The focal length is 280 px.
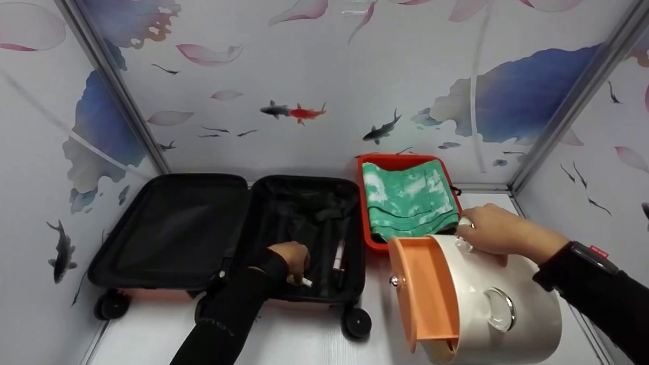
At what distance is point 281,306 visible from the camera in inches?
26.45

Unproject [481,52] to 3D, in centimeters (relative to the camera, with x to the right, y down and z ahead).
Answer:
(37.4, -30.9, 69.2)

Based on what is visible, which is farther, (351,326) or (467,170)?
(467,170)

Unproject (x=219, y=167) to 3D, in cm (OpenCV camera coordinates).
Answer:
(-36.7, -5.3, 98.2)

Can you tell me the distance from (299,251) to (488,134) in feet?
2.194

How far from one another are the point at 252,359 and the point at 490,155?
0.889 meters

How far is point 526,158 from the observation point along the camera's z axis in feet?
3.029

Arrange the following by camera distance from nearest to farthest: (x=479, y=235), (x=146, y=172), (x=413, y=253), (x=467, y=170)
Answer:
1. (x=479, y=235)
2. (x=413, y=253)
3. (x=146, y=172)
4. (x=467, y=170)

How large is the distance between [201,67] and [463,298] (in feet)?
2.536

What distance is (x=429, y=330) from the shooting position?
1.635ft

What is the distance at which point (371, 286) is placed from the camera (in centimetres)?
73.8

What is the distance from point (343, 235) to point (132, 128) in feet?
2.253

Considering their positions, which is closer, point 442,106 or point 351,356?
point 351,356

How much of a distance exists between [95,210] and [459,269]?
0.847 metres

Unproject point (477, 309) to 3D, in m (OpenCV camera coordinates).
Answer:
(0.245, 0.204, 0.464)

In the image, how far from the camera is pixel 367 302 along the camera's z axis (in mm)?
713

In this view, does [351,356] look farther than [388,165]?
No

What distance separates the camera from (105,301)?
0.652 metres

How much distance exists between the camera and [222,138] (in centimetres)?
89.7

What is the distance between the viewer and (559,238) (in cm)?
41.6

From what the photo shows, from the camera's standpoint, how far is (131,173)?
82.0 cm

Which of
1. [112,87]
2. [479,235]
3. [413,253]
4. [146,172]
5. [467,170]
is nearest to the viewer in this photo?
[479,235]

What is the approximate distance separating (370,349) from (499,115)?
714 millimetres
